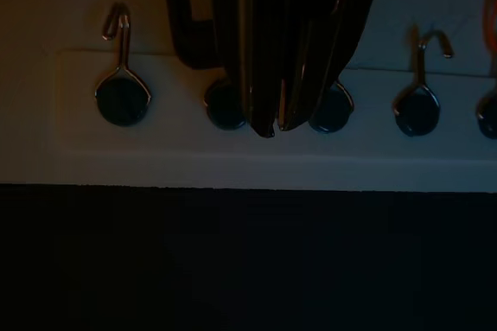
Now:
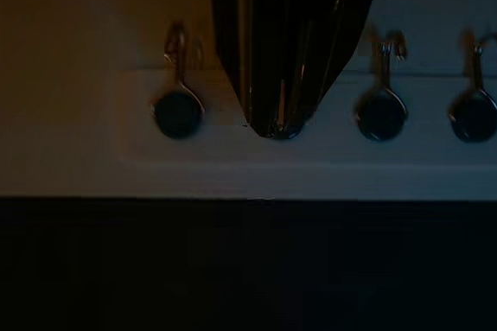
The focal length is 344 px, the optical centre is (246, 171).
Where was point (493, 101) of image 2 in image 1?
[434, 96]
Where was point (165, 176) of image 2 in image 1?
[109, 165]
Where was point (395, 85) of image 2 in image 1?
[343, 79]
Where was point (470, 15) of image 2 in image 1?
[416, 11]
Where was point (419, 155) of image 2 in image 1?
[365, 148]
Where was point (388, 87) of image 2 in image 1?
[337, 81]
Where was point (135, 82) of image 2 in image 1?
[75, 65]
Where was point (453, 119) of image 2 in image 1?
[396, 113]
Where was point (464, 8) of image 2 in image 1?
[410, 4]
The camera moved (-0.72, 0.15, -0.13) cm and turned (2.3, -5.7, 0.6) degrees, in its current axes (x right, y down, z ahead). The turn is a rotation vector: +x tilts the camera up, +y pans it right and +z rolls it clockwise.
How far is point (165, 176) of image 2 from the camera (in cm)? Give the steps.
Same point in image 1: (109, 165)
Lens distortion: small
Corrected for the turn = (109, 165) rotated by (-2.3, 5.7, -0.6) degrees = (147, 180)
Shift in x = 147 - 165 = -18 px
Pixels from centre = 147 - 246 = -99 px
Depth = (focal length * move right - pixels from centre * move ahead) / shift = (344 * (-0.72) - (-99) * (-0.13)) / (-18) = (-247.68 - 12.87) / (-18) = -260.55 / (-18) = 14.5 cm
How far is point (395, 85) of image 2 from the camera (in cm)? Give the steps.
Same point in image 1: (343, 79)
Lens distortion: small
Corrected for the turn = (343, 79) rotated by (-2.3, 5.7, -0.6) degrees = (379, 90)
Shift in x = 379 - 395 = -16 px
Pixels from centre = 379 - 246 = 133 px
Depth = (focal length * move right - pixels from centre * move ahead) / shift = (344 * (-0.72) - 133 * (-0.13)) / (-16) = (-247.68 - (-17.29)) / (-16) = -230.39 / (-16) = 14.4 cm
